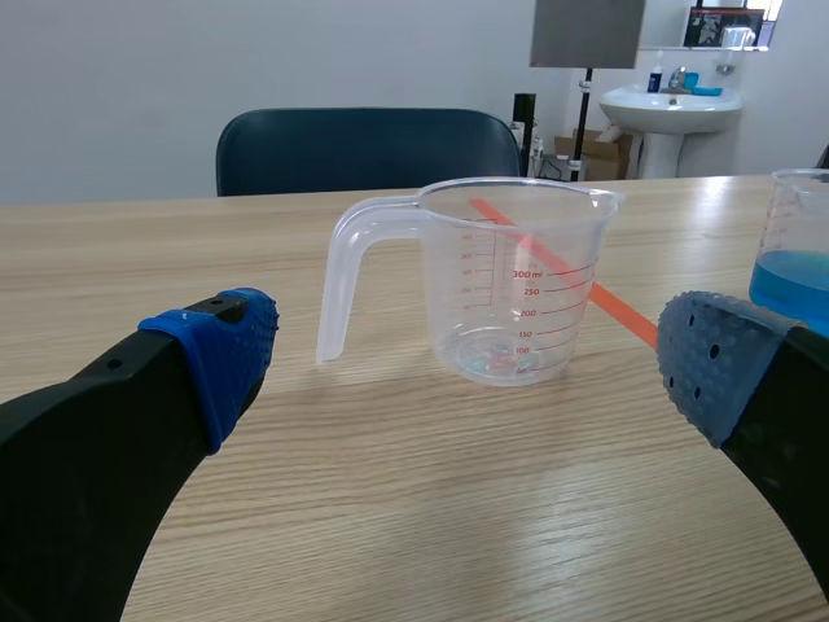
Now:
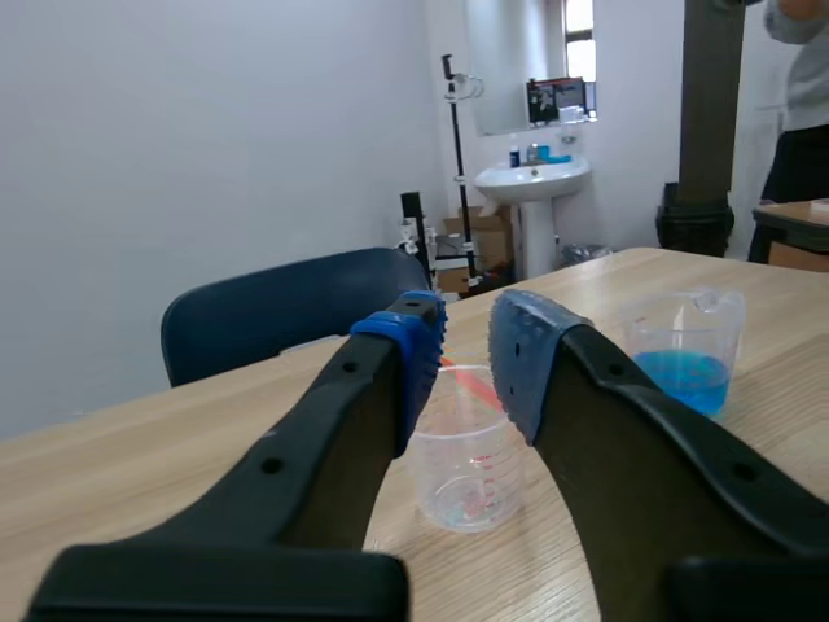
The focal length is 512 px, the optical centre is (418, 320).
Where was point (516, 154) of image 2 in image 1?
[657, 77]
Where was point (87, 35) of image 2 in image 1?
out of view
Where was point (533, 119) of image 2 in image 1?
[688, 44]
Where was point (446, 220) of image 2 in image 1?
[557, 139]
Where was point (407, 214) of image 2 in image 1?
[517, 118]
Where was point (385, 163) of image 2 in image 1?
[506, 56]
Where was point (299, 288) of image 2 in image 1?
[375, 136]
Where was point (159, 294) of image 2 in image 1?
hidden
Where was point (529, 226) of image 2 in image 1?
[648, 163]
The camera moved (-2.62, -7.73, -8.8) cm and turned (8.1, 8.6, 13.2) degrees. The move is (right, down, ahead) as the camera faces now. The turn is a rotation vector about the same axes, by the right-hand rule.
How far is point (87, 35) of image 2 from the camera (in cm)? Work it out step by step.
Match in image 1: out of view, so can't triangulate
Depth ≈ 136.7 cm
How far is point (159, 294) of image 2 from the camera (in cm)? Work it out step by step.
Match in image 1: hidden, so can't triangulate
Depth ≈ 161.8 cm
